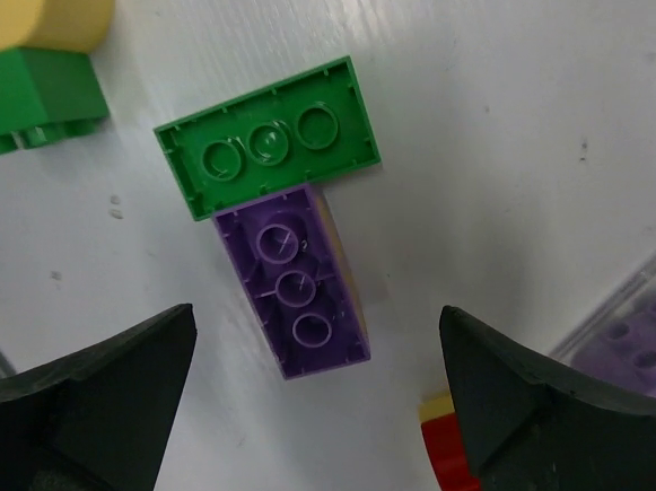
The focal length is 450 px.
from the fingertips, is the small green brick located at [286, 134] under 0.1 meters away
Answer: Yep
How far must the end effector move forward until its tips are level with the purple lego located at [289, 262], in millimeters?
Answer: 9 millimeters
